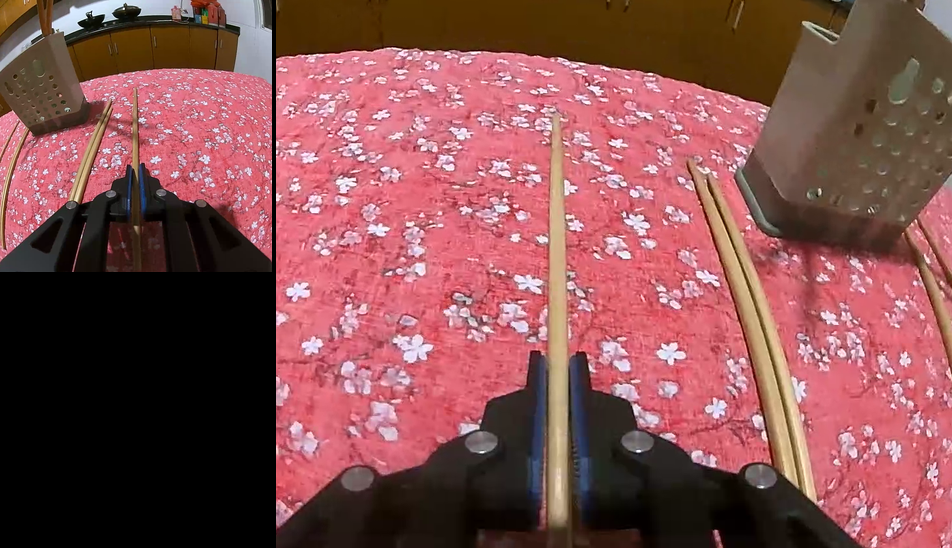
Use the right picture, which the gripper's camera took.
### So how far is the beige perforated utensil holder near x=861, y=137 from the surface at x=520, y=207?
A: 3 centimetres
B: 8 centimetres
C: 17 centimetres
C

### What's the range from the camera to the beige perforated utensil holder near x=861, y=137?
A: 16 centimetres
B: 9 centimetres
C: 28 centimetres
A

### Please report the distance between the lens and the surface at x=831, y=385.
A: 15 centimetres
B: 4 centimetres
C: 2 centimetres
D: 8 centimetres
A

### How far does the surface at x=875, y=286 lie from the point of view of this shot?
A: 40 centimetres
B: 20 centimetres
B

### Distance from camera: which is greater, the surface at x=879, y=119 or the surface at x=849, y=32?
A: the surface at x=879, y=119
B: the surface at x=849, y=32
A

